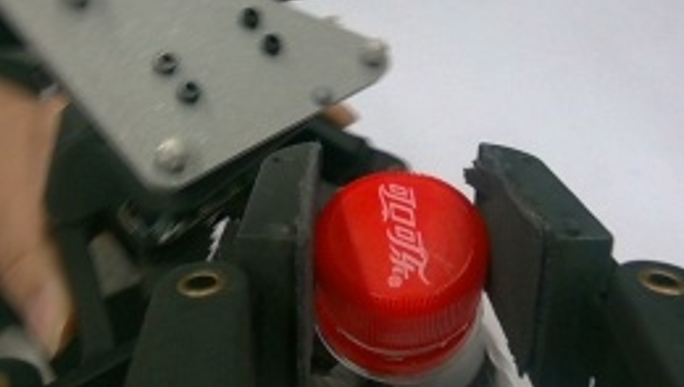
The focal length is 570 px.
[request] In terms of depth, which comes first from the camera: the spot at pixel (88, 206) or the spot at pixel (598, 3)?
[reply] the spot at pixel (88, 206)
[request] Range to the spot at pixel (267, 35)?
[reply] 11.5 centimetres
[request] More than 91 centimetres between the camera and the spot at pixel (577, 117)?
[reply] no
[request] Which is closer to where the photo was taken from, the spot at pixel (24, 256) or the spot at pixel (614, 380)?
[reply] the spot at pixel (614, 380)
[request] What is the distance between the camera and the spot at pixel (582, 88)?
[reply] 39.8 centimetres
[request] From the spot at pixel (24, 256), how far is the spot at pixel (267, 35)?
[reply] 11.1 centimetres
